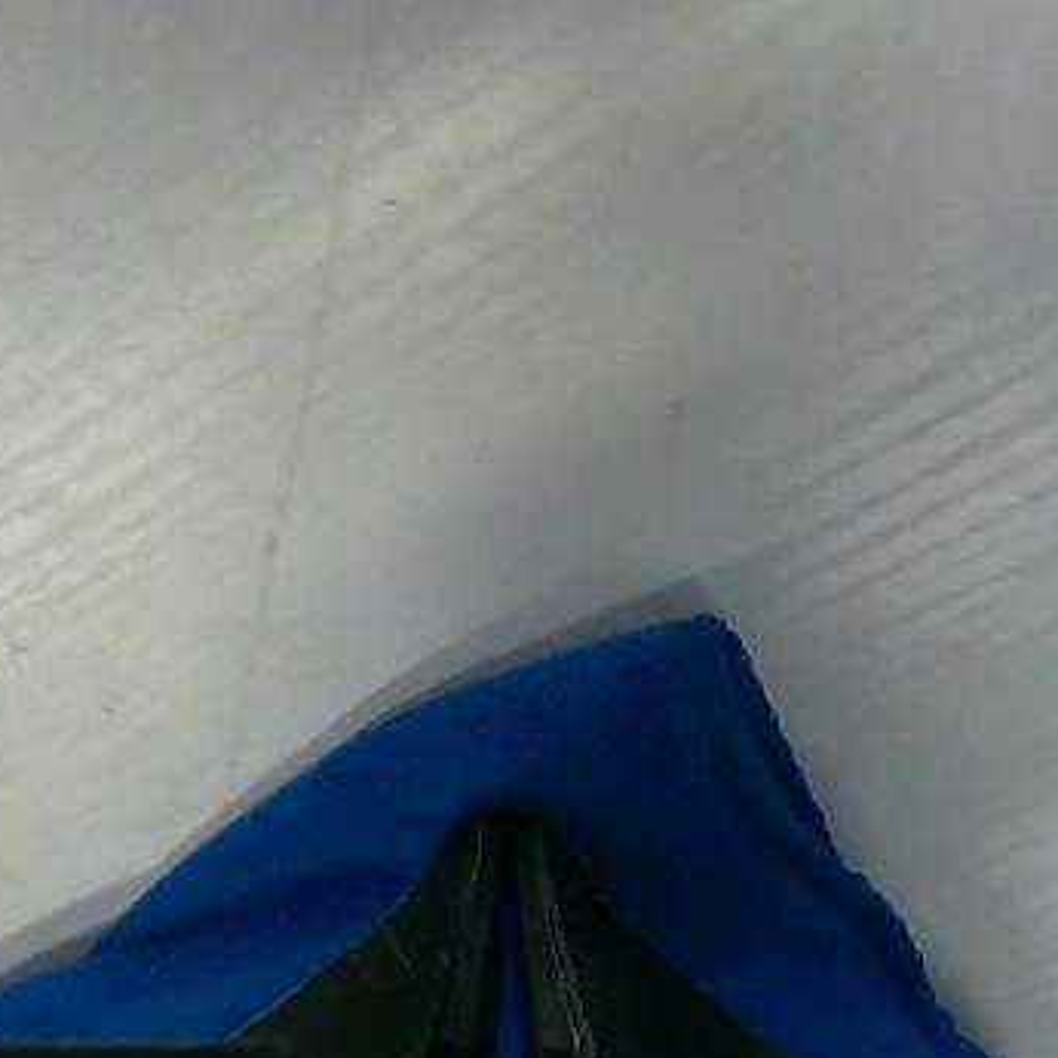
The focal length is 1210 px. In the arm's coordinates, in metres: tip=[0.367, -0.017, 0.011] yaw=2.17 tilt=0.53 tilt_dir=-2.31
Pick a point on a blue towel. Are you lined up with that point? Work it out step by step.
Blue towel: at (639, 737)
Where the gripper would land: (507, 848)
Error right in the image ~ 0.015 m
Error up in the image ~ 0.017 m
Image right, in the arm's axes = (cos(yaw), sin(yaw)) = (cos(2.17), sin(2.17)) = (-0.564, 0.826)
Image up, in the arm's axes = (-sin(yaw), cos(yaw)) = (-0.826, -0.564)
Move = error right * image right + error up * image up = 0.015 * (-0.564, 0.826) + 0.017 * (-0.826, -0.564) = (-0.023, 0.003) m
Goal = tip + move = (0.367, -0.017) + (-0.023, 0.003) = (0.344, -0.014) m
Distance to move = sqrt((-0.023)**2 + 0.003**2) = 0.023 m
Lined up (within 0.02 m)? 0.023 >= 0.02, so no
